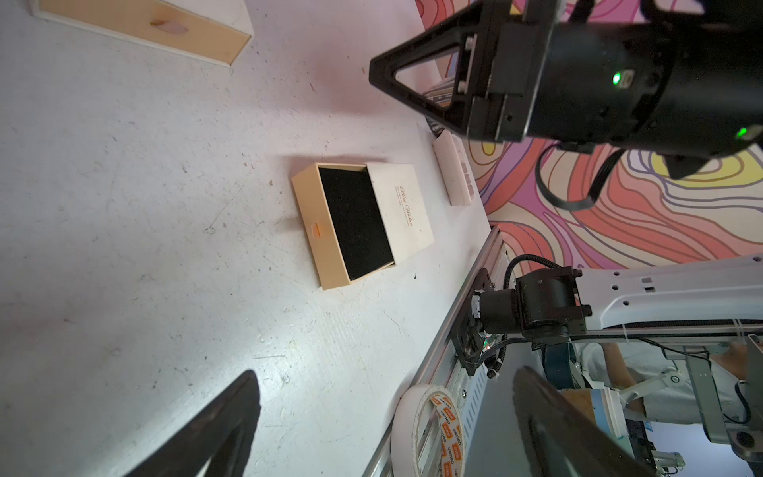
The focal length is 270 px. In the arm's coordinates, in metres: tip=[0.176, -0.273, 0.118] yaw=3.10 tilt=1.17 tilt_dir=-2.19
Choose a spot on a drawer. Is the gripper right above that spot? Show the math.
Drawer: pixel (149, 20)
Spot straight below the gripper: (240, 375)
Offset right in the picture: about -0.093 m
Offset up in the picture: about 0.163 m
Picture right, in the arm's axes = (cos(yaw), sin(yaw)) = (cos(3.10), sin(3.10)) = (-0.999, 0.042)
Picture up, in the arm's axes = (-sin(yaw), cos(yaw)) = (-0.042, -0.999)
Move = offset right * picture right + offset up * picture up = -0.093 * (-0.999, 0.042) + 0.163 * (-0.042, -0.999) = (0.086, -0.167) m
New position = tip + move = (0.176, -0.273) + (0.086, -0.167) = (0.262, -0.440) m
Length of the move = sqrt(0.086^2 + (-0.167)^2) = 0.188 m
Lined up (within 0.02 m)? 0.188 >= 0.02, so no
